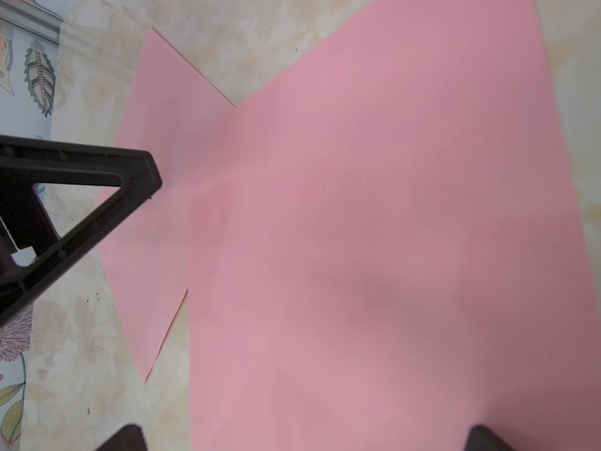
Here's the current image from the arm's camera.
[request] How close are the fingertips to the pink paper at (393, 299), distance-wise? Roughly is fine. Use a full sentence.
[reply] The pink paper at (393, 299) sits 2 in from the gripper's fingertips.
